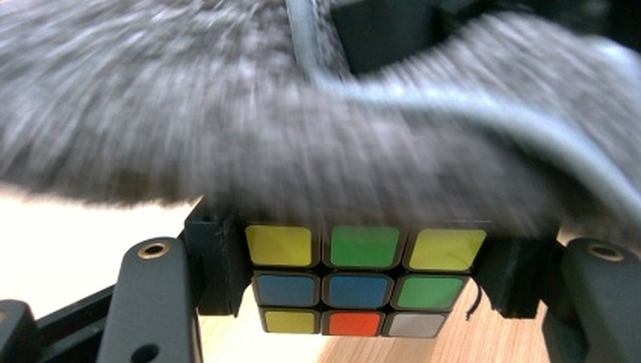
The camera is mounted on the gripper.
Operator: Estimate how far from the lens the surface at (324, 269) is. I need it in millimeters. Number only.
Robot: 89
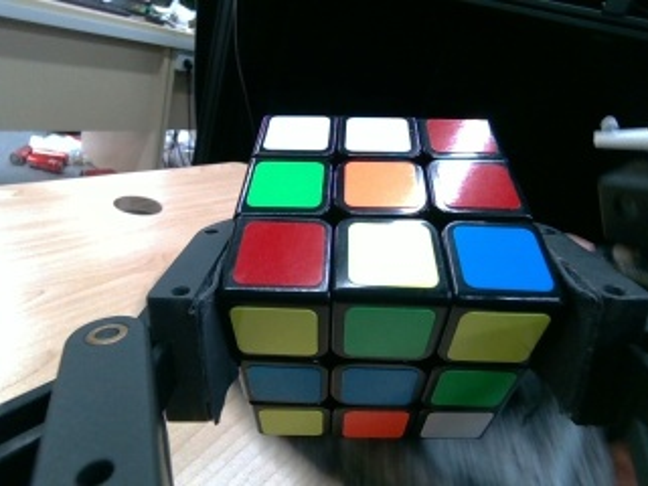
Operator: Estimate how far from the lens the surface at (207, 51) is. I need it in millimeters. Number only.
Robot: 1491
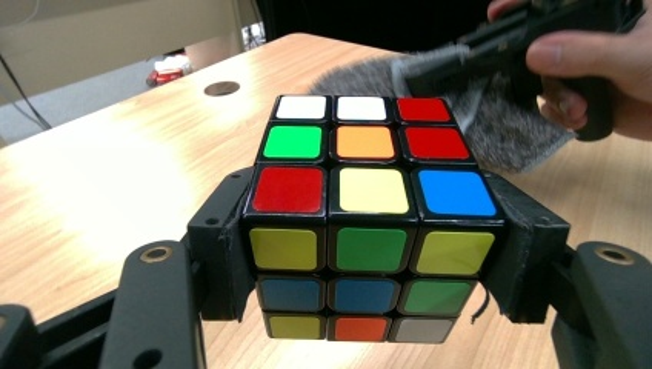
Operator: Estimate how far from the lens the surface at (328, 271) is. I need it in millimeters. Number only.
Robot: 86
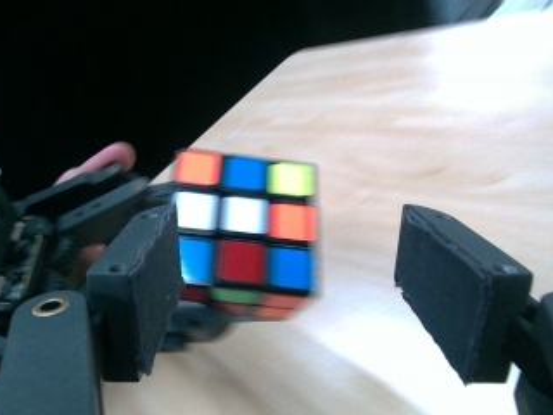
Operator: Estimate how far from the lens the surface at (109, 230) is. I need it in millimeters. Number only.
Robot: 191
